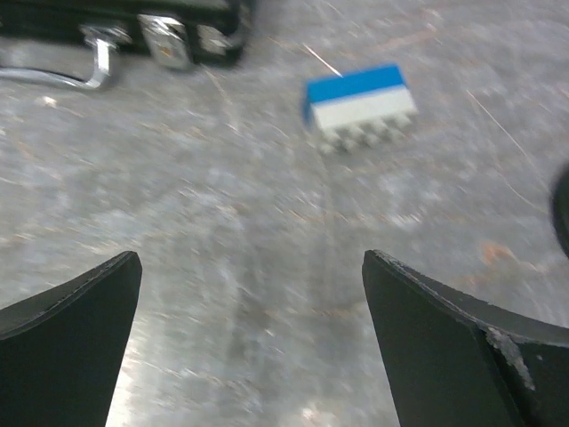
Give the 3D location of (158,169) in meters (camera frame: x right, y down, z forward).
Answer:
(-0.089, -0.031, 0.265)

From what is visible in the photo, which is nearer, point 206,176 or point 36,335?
point 36,335

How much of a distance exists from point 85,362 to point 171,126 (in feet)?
0.685

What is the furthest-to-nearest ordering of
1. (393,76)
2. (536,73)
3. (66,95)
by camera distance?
(536,73) > (66,95) > (393,76)

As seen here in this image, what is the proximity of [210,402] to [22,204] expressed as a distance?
0.184 m

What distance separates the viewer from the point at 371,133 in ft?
0.873

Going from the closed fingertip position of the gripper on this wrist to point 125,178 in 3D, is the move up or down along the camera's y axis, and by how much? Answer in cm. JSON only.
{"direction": "up", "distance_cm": 4.2}

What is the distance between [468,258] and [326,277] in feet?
0.304

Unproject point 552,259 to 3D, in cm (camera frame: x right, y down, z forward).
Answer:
(17.1, 2.9, 25.8)

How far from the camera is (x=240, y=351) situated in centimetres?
22.9

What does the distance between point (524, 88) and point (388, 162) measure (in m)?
0.124

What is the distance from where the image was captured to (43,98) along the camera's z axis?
279 mm

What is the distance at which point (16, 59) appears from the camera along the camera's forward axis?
288 millimetres

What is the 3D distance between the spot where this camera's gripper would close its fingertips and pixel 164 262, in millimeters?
116

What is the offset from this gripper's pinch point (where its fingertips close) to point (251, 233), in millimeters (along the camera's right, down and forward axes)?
(-10, -4, 104)

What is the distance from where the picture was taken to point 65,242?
0.803ft

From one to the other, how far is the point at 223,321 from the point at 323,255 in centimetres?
7.6

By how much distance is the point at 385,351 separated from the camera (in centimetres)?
12.8

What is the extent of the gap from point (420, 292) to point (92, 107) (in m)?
0.271

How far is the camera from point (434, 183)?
27.1 centimetres

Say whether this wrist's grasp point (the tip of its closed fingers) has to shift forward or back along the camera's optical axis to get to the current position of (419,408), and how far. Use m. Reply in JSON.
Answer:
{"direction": "back", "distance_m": 0.046}

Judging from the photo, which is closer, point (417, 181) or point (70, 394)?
point (70, 394)

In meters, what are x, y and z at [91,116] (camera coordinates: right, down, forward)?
(-0.144, -0.072, 0.276)

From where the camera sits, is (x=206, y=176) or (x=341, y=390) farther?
(x=206, y=176)

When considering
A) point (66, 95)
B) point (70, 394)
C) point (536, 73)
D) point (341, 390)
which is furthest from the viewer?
point (536, 73)

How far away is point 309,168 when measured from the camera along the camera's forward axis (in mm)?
270

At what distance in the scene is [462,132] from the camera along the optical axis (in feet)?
0.935
